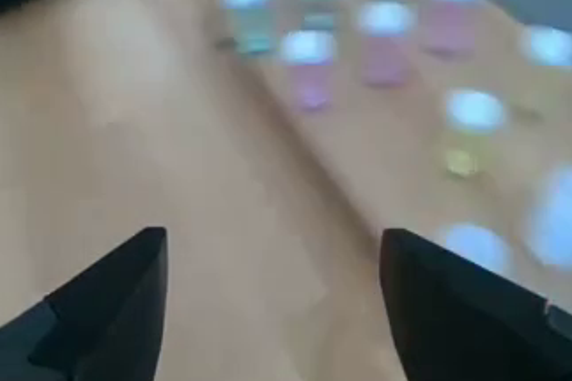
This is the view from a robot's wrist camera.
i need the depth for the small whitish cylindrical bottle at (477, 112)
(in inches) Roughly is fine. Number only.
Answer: 13
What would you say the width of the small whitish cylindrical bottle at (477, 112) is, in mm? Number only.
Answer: 31
